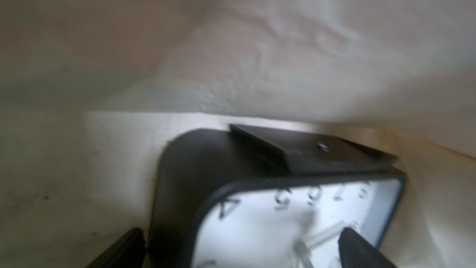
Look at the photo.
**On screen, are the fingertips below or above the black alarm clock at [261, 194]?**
below

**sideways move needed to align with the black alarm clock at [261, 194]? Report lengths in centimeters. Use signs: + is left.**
-0.7

